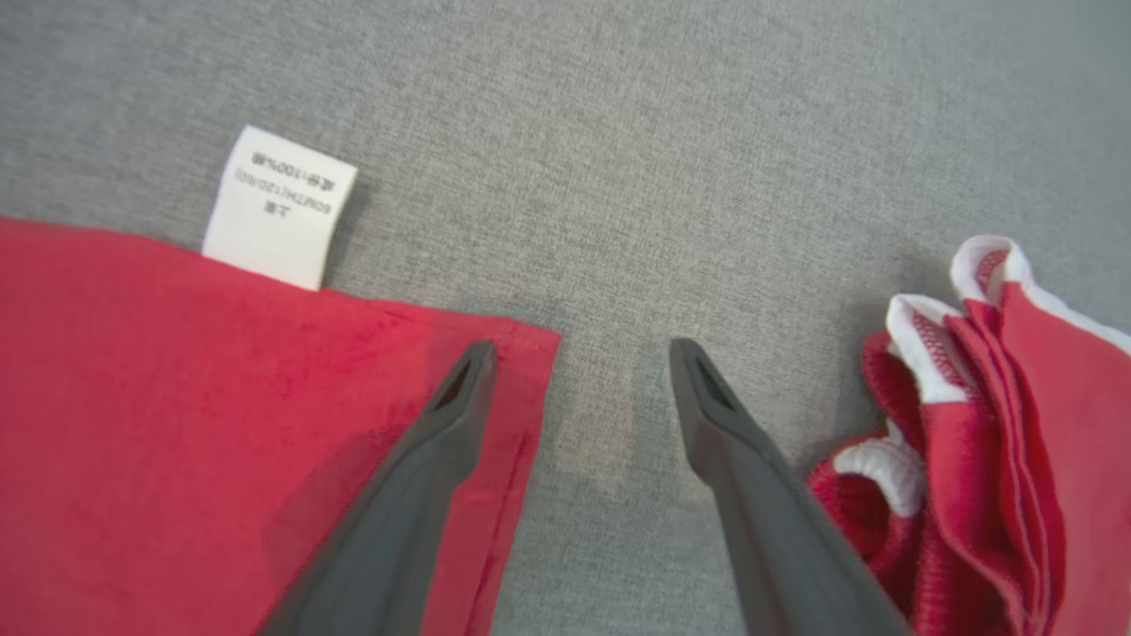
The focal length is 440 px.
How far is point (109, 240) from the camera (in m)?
0.092
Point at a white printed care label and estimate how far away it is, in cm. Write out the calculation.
Position in the image: (284, 184)
Opposite edges: (258, 272), (299, 145)
Size in the image = √((299 − 258)² + (272 − 145)²) = 133 px
Physical size ≈ 3.0 cm
Depth = focal length × physical size ÷ size in the image = 440 × 3.0 ÷ 133 = 9.9 cm
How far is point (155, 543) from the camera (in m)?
0.092
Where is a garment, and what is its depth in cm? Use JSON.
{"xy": [214, 391], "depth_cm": 9.8}
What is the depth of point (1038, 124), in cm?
18.0
